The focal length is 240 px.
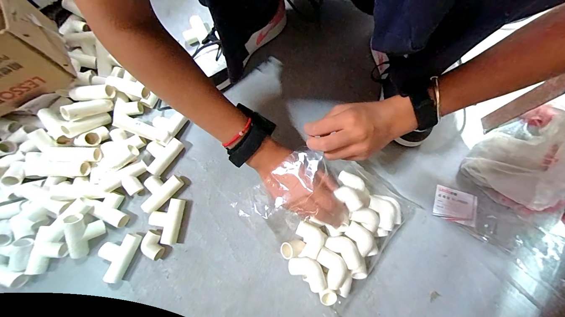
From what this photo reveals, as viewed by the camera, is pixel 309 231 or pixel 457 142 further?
pixel 457 142

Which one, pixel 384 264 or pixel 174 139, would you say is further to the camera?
pixel 174 139

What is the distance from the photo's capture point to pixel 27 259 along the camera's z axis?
0.371 m

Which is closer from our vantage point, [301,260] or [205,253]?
[301,260]

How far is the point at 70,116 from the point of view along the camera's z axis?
39.5 centimetres

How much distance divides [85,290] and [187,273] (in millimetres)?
167

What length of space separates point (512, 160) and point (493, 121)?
97mm

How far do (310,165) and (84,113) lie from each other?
1.307ft

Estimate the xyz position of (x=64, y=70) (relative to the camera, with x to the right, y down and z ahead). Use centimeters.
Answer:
(-36.5, -14.8, 40.0)

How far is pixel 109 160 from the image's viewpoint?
405 millimetres

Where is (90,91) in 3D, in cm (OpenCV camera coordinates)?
(-34.6, -12.1, 43.0)

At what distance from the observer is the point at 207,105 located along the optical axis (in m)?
0.295

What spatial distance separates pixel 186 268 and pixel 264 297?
0.134 meters

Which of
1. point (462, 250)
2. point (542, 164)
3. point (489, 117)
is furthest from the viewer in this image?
point (489, 117)

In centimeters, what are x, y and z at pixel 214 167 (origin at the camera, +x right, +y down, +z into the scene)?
(-12.2, 1.7, 43.1)

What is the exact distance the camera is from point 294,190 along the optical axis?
324 mm

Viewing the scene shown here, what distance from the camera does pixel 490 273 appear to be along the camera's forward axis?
379mm

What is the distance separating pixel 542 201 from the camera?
1.018 feet

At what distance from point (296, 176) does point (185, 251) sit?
0.233 meters

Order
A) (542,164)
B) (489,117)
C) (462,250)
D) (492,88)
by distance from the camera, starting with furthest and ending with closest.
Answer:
(489,117)
(462,250)
(542,164)
(492,88)

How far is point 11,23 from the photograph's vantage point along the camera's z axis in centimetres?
33.2

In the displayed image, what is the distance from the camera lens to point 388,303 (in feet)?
1.226

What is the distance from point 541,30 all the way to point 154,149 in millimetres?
522
